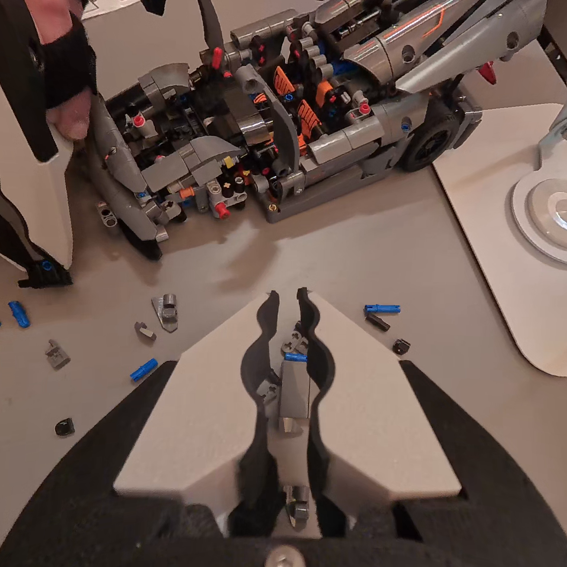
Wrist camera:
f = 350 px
### i need the depth for the half-built lego car at (301, 105)
I need it in m. Number only.
0.251

### Let me know the depth of point (95, 222). I need it in m. Number only.
0.234

### Is it point (560, 205) or point (192, 175) that's farther from the camera?
point (560, 205)

### how far is it point (424, 400) to the grey block at (294, 392)
I need it in m. Number only.
0.123

### Tell me how far into the scene point (453, 11) sits, measured from the camera. I need it in m. Number only.
0.224

